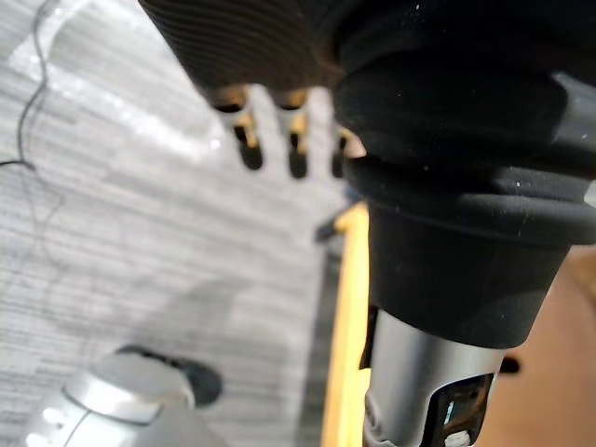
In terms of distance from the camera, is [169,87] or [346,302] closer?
[346,302]

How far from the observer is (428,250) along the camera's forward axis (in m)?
0.067

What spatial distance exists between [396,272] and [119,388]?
0.745 ft

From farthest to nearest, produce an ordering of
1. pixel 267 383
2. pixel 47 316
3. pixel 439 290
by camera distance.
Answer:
1. pixel 267 383
2. pixel 47 316
3. pixel 439 290

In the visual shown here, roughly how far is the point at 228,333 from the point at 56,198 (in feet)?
1.246

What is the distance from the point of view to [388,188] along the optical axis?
65mm

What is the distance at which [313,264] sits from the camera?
69.8cm

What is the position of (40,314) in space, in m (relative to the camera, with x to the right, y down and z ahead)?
(-0.402, 0.122, 0.424)

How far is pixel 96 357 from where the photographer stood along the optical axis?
1.454 ft

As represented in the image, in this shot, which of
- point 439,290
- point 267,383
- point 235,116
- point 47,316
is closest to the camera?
point 439,290

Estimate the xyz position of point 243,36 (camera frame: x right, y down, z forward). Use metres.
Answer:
(-0.017, -0.053, 0.076)

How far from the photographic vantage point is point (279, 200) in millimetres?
705

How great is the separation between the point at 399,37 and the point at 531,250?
5.2 cm

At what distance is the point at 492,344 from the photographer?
7.0 centimetres

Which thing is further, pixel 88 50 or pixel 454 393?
pixel 88 50

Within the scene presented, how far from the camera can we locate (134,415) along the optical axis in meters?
0.195

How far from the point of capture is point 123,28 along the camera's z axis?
0.626 metres

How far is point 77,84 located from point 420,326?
2.426 feet

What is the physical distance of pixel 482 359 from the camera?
0.244 ft

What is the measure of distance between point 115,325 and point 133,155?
0.323 m

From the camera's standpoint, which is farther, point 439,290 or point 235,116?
point 235,116

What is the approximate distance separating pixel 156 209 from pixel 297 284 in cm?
33.6

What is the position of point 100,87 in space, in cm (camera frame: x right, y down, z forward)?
(-41.5, -29.4, 56.5)
